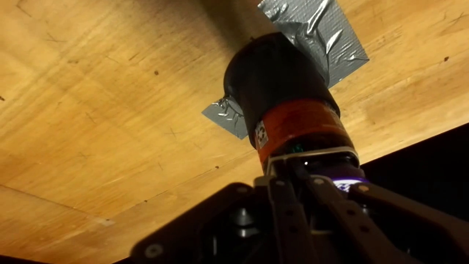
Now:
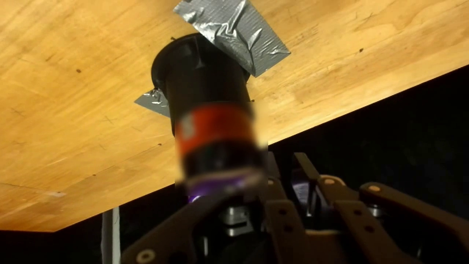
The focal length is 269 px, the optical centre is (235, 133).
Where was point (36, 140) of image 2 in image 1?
[100, 153]
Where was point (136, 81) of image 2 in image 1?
[208, 87]
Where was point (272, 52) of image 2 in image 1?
[349, 58]
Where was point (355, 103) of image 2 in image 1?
[433, 127]
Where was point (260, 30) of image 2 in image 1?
[340, 31]
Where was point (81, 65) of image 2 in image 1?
[159, 66]
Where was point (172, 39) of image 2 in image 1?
[251, 39]
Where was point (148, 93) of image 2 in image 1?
[217, 102]
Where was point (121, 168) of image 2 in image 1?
[173, 195]
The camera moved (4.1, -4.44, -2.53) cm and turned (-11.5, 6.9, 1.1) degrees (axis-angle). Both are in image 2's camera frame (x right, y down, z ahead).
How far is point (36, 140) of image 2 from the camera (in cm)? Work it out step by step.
Same point in image 1: (100, 153)
Lens distortion: small
Corrected for the turn = (100, 153) rotated by (11.5, -6.9, -1.1) degrees = (56, 101)
Shift in y = 101 - 140 = -39 px
Pixels from centre = 101 - 133 = -32 px
Depth = (focal length * move down - pixels from centre * move ahead) / shift = (269 * (-4.44) - (-32) * (-2.53)) / (-39) = (-1194.36 - 80.96) / (-39) = -1275.32 / (-39) = 32.7 cm
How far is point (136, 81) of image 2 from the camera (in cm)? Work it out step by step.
Same point in image 1: (208, 87)
Lens distortion: small
Corrected for the turn = (208, 87) rotated by (11.5, -6.9, -1.1) degrees = (171, 28)
Shift in y = 28 - 81 = -53 px
Pixels from centre = 28 - 133 = -105 px
Depth = (focal length * move down - pixels from centre * move ahead) / shift = (269 * (-4.44) - (-105) * (-2.53)) / (-53) = (-1194.36 - 265.65) / (-53) = -1460.01 / (-53) = 27.5 cm
